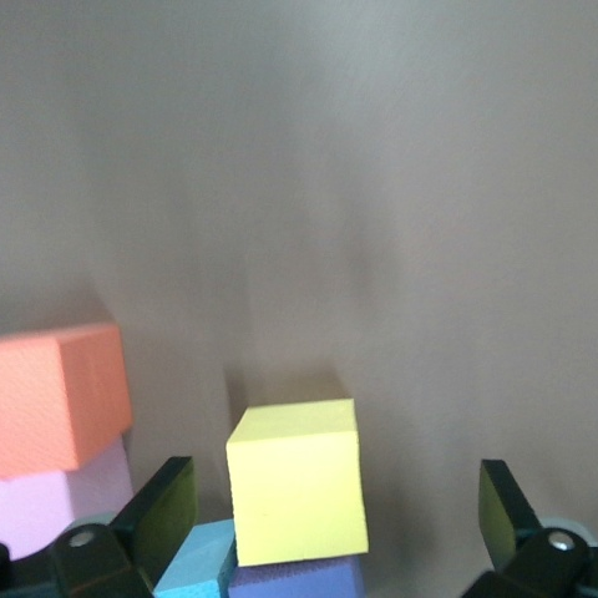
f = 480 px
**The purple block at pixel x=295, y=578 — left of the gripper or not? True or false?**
True.

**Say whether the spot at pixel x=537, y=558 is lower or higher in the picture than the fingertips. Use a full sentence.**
In the picture, the spot at pixel x=537, y=558 appears lower than the fingertips.

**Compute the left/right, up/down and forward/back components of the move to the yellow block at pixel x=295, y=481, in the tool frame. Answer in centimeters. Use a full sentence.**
The gripper should go 2.3 cm left, 2.4 cm down and 5.5 cm forward.

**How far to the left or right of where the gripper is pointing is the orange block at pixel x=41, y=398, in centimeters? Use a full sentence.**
The TCP must translate sideways to align with the orange block at pixel x=41, y=398, by 13.4 cm left.

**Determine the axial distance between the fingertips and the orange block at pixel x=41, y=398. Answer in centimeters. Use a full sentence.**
Depth-wise, along the approach, the orange block at pixel x=41, y=398 lies in front of the fingers by 4.9 cm.

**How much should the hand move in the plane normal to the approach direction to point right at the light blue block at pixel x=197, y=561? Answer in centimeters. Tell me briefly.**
Shift 7.3 cm left and 7.0 cm down.

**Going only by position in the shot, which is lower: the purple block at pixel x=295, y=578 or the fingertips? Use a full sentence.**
The purple block at pixel x=295, y=578 is lower in the shot.

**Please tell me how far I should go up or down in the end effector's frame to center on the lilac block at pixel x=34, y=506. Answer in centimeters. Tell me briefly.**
Move the gripper 3.5 cm down.

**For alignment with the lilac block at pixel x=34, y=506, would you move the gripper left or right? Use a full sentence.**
The side of the gripper that the lilac block at pixel x=34, y=506 is on is the left.

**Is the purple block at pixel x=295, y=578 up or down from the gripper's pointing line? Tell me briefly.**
Move down.

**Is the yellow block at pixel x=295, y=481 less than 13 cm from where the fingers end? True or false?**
True.

